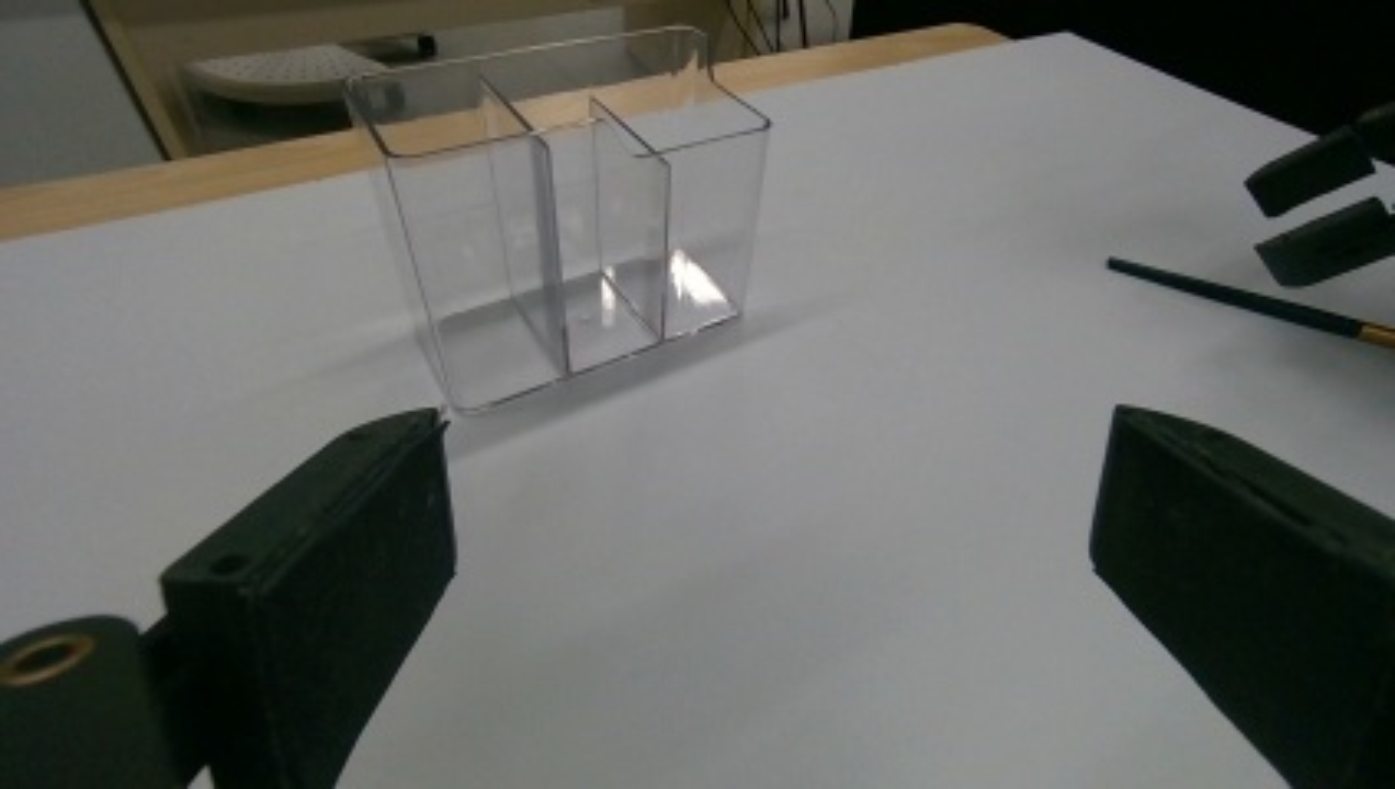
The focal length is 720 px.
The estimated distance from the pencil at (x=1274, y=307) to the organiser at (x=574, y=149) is 327 mm.
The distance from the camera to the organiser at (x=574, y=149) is 211 mm.
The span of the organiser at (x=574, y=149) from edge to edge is 128 mm.
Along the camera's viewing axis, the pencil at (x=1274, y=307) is 328 mm out.
